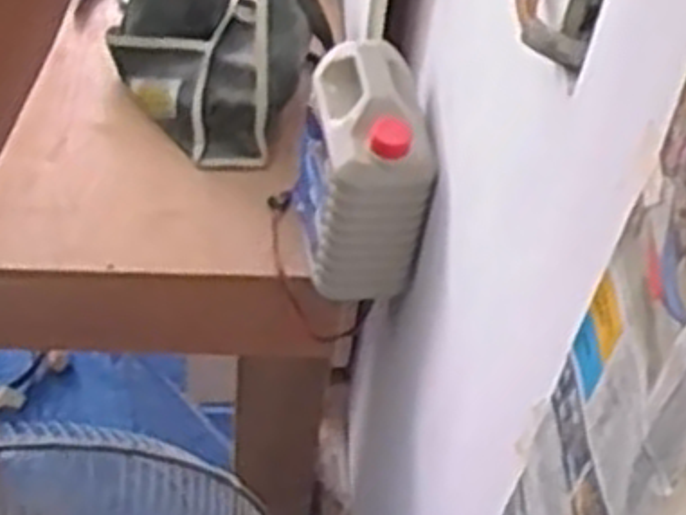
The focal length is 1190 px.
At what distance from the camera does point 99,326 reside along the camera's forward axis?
1.43m

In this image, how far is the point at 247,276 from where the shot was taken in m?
1.33

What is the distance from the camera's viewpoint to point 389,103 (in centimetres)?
120.5

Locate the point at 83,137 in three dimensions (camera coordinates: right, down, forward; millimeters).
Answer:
(-314, -144, 1446)

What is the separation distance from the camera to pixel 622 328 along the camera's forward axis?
2.115 ft

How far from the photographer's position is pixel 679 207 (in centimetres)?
57.1

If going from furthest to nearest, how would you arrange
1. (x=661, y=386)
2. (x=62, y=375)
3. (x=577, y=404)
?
(x=62, y=375) > (x=577, y=404) > (x=661, y=386)

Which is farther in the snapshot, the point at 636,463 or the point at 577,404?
the point at 577,404

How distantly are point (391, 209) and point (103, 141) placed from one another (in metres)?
0.41

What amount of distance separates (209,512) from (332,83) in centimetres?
46.8

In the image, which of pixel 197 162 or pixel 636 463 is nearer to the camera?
pixel 636 463

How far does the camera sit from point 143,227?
4.490 ft

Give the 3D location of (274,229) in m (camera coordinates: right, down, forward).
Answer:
(-0.079, -0.031, 1.377)

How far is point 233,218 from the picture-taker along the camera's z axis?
54.74 inches

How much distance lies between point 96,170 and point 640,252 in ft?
3.01

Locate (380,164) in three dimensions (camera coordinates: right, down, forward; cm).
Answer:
(3.7, -9.1, 119.6)

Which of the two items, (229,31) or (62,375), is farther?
(62,375)

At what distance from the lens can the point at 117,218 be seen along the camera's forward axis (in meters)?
1.38

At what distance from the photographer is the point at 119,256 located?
1341 millimetres

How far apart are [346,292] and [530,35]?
0.60 m

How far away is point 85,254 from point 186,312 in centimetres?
13.9

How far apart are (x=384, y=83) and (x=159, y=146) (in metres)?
0.35

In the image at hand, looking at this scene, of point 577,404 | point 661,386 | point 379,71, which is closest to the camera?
point 661,386
